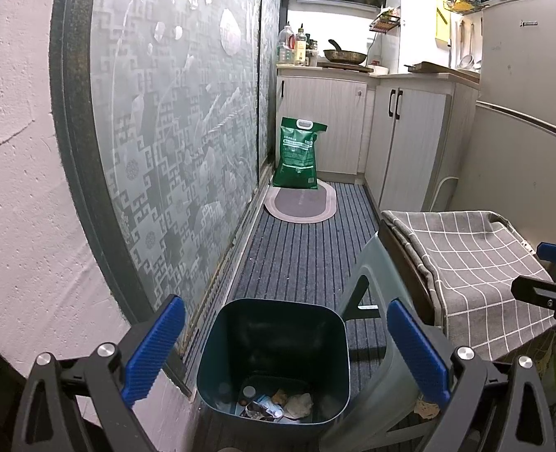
Operator: Depth of the cabinets located at (406,139) from the viewer in feet? Leave out the unit.
Robot: 3
Operator: Depth of the green rice bag located at (300,153) from the viewer in feet? Leave out the unit.
Robot: 5
Operator: Depth of the striped floor mat located at (307,250) from the viewer in feet? Leave out the unit.
Robot: 3
Operator: Depth of the oval mat located at (301,203) from the viewer in feet? Leave out the unit.
Robot: 4
Operator: Depth of the spot at (300,184) from the viewer in feet? Leave out the unit.
Robot: 5
Operator: How far are the grey-green plastic stool located at (373,264) and the cabinets located at (406,139) from each other in feet? Leave out the unit.
Robot: 2
Operator: The oval mat located at (301,203) is how far from the dark teal trash bin located at (274,349) in feet? Leave out the unit.
Robot: 3
Operator: Would you say the dark teal trash bin located at (274,349) sits under 2.1 feet away from the camera?
Robot: Yep
